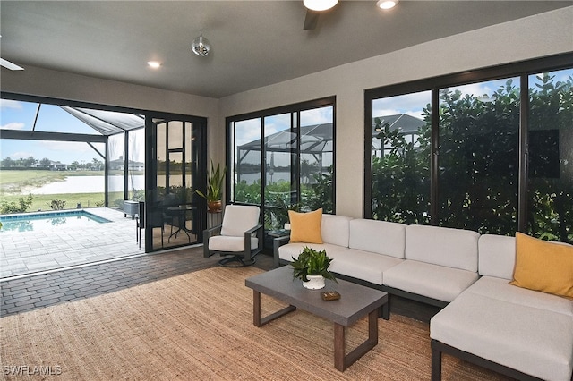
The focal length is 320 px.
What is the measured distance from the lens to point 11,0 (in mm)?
2674

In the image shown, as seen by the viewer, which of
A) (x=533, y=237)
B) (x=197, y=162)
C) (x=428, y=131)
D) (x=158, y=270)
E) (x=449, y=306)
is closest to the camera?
(x=449, y=306)

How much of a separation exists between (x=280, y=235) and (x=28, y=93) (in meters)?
4.01

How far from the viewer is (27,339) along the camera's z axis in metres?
2.75

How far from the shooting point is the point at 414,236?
3480mm

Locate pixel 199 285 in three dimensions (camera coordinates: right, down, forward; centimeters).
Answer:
(-111, 121, 408)

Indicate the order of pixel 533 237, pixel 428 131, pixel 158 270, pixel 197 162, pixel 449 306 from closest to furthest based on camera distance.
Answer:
pixel 449 306
pixel 533 237
pixel 428 131
pixel 158 270
pixel 197 162

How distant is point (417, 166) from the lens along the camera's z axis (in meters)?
3.96

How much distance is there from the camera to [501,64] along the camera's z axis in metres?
3.24

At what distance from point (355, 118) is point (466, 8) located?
1774mm

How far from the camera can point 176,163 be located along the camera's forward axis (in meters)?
6.21

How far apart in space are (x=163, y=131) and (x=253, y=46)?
3.02 m

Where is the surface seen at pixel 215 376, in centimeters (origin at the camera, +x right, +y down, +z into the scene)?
(-50, 131, 225)

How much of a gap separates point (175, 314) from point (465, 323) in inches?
102

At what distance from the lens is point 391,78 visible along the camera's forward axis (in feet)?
13.2

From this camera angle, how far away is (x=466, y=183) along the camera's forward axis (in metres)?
3.58

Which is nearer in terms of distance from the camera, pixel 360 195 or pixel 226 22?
pixel 226 22

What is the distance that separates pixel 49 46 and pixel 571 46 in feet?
17.4

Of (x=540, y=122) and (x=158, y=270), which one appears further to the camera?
(x=158, y=270)

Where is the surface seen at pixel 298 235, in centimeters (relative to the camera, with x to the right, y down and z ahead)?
(16, 60, 427)

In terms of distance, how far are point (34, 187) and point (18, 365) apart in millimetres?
9125

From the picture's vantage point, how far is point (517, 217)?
325cm
